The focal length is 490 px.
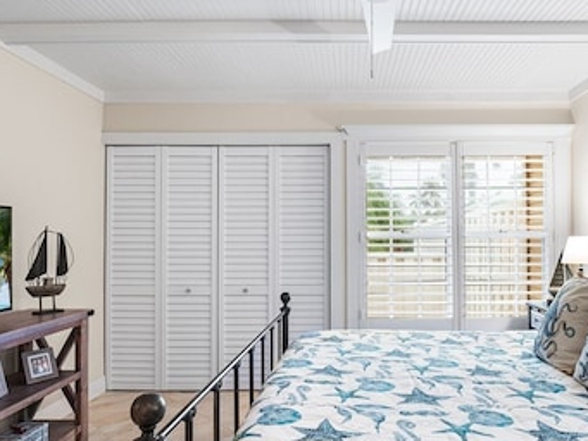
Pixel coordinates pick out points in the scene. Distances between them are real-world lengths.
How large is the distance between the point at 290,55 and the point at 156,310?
2.31 m

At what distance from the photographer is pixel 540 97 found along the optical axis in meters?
3.94

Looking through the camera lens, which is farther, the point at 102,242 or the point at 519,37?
the point at 102,242

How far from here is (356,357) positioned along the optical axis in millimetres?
2082

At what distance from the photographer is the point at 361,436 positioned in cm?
122

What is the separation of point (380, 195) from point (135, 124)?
2133mm

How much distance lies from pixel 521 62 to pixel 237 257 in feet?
8.65

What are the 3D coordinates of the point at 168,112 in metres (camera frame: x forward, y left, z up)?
(4.33, 1.02, 0.87)

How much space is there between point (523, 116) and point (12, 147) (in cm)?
372

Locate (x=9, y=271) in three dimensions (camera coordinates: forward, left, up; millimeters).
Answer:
(2957, 1597, -308)

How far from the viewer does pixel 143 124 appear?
435 centimetres

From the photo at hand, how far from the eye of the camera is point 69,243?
379 cm

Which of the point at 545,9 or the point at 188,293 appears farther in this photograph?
the point at 188,293

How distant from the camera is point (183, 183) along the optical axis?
4.28m

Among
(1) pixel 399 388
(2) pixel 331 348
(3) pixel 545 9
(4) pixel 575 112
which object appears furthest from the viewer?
(4) pixel 575 112

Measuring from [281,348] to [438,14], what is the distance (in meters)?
2.15

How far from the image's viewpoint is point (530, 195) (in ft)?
12.8

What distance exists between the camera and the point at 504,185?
3.92 m

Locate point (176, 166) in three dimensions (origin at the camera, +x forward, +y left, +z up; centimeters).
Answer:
(429, 96, 43)

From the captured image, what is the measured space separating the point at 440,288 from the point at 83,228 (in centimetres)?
288

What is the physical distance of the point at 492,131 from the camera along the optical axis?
3939 millimetres

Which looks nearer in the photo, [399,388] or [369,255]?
[399,388]

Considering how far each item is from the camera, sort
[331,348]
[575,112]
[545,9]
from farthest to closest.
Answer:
[575,112], [545,9], [331,348]
